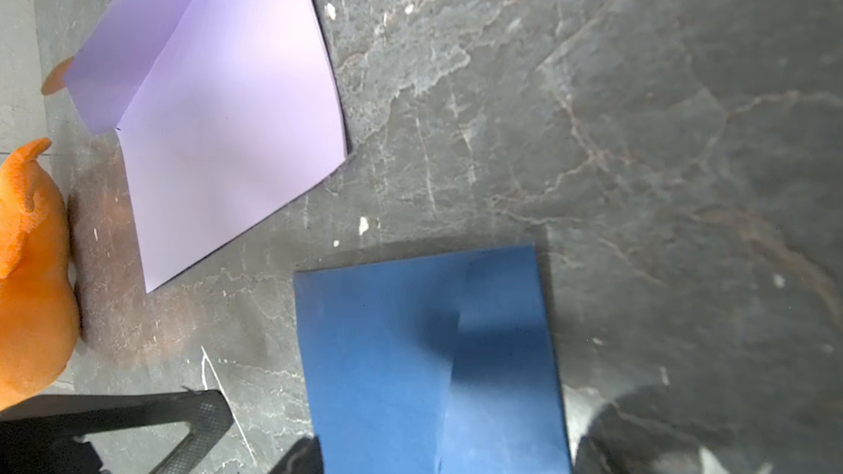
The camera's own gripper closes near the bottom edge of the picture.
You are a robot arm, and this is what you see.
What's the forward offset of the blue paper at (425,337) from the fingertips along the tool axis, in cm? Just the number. 3.3
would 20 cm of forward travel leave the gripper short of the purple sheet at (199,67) nope
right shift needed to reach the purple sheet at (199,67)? nope
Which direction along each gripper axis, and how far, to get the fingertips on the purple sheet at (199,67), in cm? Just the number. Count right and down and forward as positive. -12.4, -6.7, 14.1
